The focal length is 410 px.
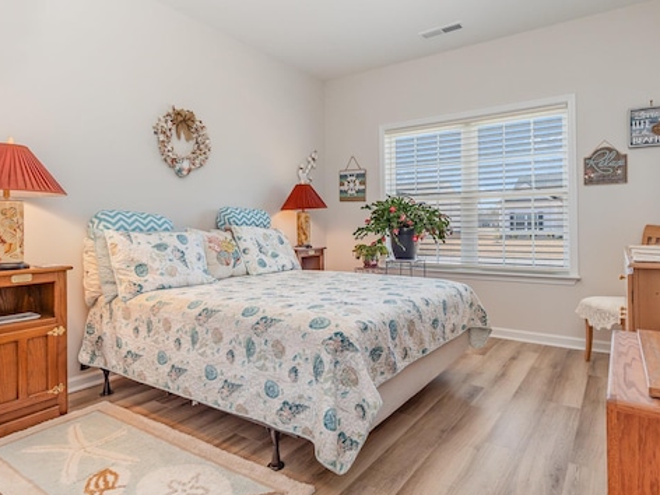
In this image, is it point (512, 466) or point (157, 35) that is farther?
point (157, 35)

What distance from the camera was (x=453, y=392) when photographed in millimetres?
2571

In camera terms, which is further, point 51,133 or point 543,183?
point 543,183

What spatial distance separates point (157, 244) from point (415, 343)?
174 centimetres

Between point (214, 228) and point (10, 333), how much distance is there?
5.52ft

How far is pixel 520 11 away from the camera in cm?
311

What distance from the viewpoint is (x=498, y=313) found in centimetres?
374

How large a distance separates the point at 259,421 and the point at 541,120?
3275mm

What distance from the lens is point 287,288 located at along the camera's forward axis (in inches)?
101

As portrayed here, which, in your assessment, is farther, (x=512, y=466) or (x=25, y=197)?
(x=25, y=197)

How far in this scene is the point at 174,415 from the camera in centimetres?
239

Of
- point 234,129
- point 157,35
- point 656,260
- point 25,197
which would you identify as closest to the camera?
point 656,260

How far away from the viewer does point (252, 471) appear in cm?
181

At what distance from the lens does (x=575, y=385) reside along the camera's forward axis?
2.57 m

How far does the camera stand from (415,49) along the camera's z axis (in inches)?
151

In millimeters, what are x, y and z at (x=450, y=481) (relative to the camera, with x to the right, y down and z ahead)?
(504, 959, 1696)

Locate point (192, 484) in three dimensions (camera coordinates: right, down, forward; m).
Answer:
(-0.54, 0.95, 1.75)

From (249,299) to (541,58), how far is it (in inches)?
126

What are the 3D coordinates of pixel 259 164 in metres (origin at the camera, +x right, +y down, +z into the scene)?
(-0.67, -0.82, 4.04)

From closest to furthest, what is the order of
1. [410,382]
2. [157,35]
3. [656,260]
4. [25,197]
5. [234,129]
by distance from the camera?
1. [656,260]
2. [410,382]
3. [25,197]
4. [157,35]
5. [234,129]

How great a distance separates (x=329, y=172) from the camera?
4810 mm

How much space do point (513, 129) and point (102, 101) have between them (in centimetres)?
330

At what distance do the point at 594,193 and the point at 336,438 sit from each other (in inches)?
115
